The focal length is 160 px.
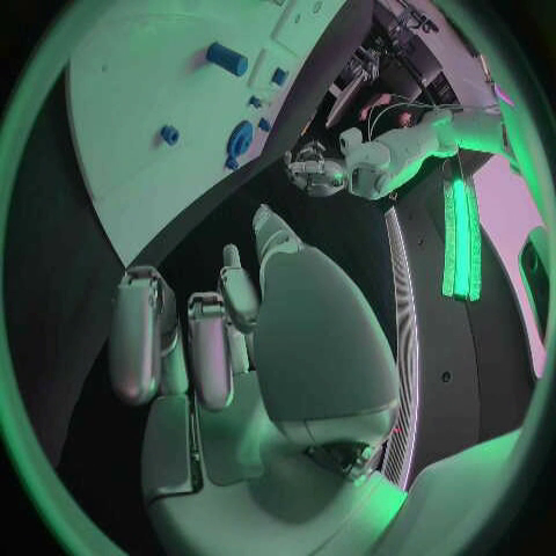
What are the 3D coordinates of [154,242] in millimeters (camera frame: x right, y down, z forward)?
(-197, -47, 211)

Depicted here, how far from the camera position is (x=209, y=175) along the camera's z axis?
24.1 cm

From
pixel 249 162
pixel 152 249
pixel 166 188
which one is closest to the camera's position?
pixel 166 188

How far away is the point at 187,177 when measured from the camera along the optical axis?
0.620ft

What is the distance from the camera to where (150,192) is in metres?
0.137

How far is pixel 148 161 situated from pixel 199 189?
0.143m

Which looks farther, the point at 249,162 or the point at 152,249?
the point at 249,162

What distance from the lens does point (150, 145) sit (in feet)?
0.307

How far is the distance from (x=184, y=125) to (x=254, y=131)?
0.197m

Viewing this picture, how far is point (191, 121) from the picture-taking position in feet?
0.407

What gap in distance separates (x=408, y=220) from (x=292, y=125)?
93.89 inches

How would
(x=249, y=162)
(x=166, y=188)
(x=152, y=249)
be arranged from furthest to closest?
(x=249, y=162) > (x=152, y=249) > (x=166, y=188)

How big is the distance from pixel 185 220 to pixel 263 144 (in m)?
0.261

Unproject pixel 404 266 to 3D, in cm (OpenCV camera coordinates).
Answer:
(153.4, -10.5, 144.9)

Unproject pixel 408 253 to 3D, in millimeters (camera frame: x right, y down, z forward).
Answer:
(1708, -255, 1540)

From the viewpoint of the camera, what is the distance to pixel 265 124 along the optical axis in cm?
26.2

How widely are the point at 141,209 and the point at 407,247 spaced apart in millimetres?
2417

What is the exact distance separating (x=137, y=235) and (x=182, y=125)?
0.407 ft

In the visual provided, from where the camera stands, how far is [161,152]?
0.377 ft

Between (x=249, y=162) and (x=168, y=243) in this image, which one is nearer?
(x=168, y=243)

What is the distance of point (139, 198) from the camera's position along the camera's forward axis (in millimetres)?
126

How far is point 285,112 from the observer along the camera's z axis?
32.8 centimetres
